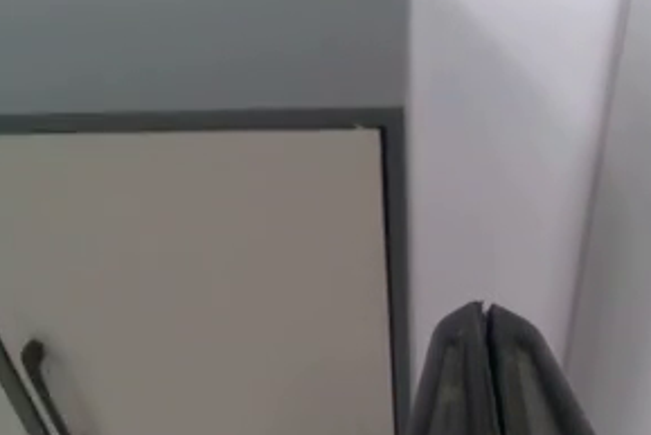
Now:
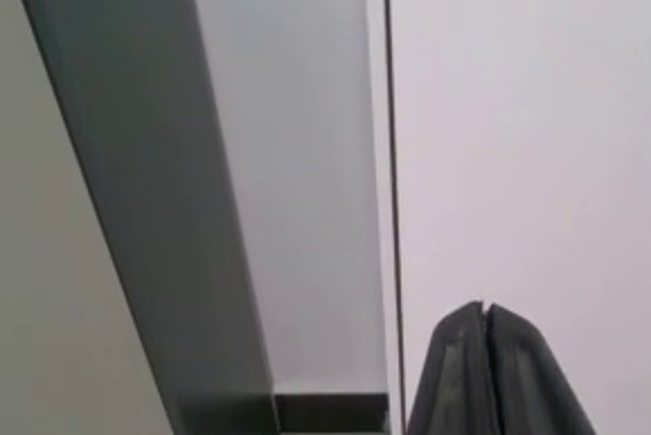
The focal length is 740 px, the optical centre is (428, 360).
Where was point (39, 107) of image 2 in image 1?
[370, 375]
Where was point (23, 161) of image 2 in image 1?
[340, 413]
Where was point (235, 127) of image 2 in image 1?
[428, 285]
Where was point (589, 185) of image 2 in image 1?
out of view
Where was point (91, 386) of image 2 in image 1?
out of view
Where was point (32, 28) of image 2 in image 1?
[385, 320]
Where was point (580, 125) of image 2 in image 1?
out of view
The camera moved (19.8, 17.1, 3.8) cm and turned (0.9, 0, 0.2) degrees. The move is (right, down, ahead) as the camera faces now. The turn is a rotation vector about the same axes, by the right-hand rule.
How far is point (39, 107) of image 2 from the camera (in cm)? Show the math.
Same point in image 1: (370, 375)
Lens distortion: small
Corrected for the turn = (370, 375) rotated by (-0.9, 0, -0.2) degrees = (370, 387)
Parallax in x = 370 - 39 = 331 px
Pixels from centre = 370 - 428 = -58 px
Depth = (focal length * move right - pixels from centre * move ahead) / parallax = (740 * 19.8 - (-58) * 3.8) / 331 = (14652 - (-220.4)) / 331 = 14872.4 / 331 = 44.9 cm
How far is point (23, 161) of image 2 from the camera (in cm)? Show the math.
Same point in image 1: (340, 413)
Lens distortion: small
Corrected for the turn = (340, 413) rotated by (-0.9, 0, -0.2) degrees = (340, 425)
Parallax in x = 340 - 23 = 317 px
Pixels from centre = 340 - 428 = -88 px
Depth = (focal length * move right - pixels from centre * move ahead) / parallax = (740 * 19.8 - (-88) * 3.8) / 317 = (14652 - (-334.4)) / 317 = 14986.4 / 317 = 47.3 cm
